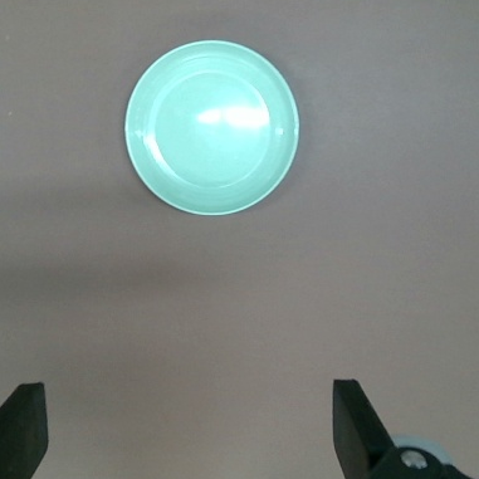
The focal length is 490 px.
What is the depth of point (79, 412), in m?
0.628
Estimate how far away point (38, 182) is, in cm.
59.0
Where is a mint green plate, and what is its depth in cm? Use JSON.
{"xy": [211, 128], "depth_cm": 57.4}
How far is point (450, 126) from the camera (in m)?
0.579
